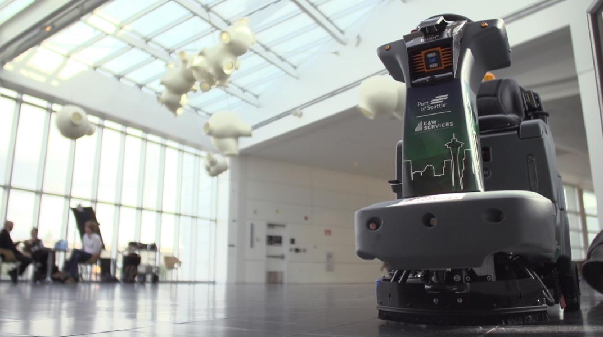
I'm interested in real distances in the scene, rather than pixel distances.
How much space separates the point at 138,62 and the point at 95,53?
1.73m

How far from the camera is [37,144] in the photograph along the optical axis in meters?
19.3

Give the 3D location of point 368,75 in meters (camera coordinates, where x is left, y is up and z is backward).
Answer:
(-2.64, 3.66, -18.77)

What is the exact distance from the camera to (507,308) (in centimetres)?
279

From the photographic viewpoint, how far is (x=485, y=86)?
389 cm

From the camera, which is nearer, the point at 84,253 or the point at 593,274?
the point at 593,274

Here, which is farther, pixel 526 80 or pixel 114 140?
pixel 114 140

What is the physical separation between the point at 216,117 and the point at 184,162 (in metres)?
17.6

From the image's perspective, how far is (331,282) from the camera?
29719 mm

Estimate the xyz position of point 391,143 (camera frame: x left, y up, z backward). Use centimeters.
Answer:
(-469, 131, -2492)

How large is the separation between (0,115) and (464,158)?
19.5 metres

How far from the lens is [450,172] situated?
2834mm

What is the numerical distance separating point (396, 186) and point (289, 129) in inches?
763

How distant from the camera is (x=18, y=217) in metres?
18.0

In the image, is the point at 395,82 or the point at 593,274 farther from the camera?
the point at 395,82

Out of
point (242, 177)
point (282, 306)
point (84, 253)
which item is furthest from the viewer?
point (242, 177)

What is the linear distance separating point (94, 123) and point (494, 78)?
20065 millimetres

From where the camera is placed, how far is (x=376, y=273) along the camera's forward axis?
3294 centimetres

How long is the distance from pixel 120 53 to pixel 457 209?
765 inches

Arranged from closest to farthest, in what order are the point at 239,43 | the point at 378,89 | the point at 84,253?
1. the point at 239,43
2. the point at 378,89
3. the point at 84,253

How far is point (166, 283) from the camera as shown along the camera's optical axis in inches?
839

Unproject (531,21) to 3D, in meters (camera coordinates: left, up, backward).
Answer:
(-6.56, 4.22, -13.62)

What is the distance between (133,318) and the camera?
338 cm
